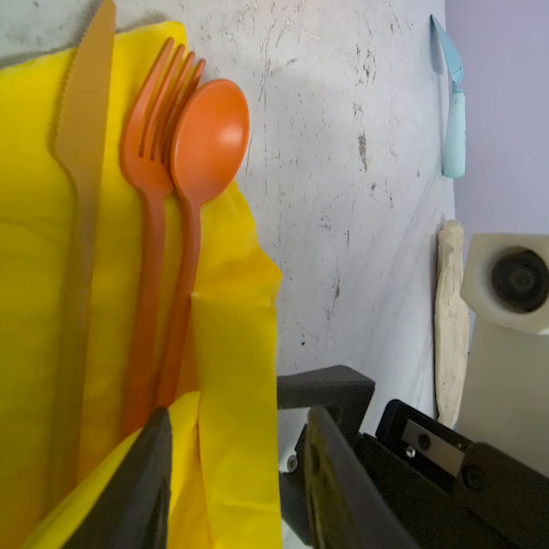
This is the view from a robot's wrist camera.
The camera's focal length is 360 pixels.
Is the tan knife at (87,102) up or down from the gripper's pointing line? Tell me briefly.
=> Move the gripper up.
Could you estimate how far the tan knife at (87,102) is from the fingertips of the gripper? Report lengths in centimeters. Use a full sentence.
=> The distance separating the tan knife at (87,102) from the fingertips is 9.8 centimeters.
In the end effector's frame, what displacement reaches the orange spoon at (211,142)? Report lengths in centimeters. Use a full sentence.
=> The end effector reaches the orange spoon at (211,142) with its fingertips after moving 1.1 centimeters to the left, 5.1 centimeters up and 7.6 centimeters forward.
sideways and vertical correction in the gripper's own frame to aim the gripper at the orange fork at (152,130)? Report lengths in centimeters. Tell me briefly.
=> Move 3.0 centimeters to the left and 5.8 centimeters up.
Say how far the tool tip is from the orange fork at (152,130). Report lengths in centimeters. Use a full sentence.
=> Distance from the claw tips to the orange fork at (152,130) is estimated at 9.3 centimeters.
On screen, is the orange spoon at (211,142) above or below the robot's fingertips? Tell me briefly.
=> The orange spoon at (211,142) appears above the robot's fingertips in the photo.
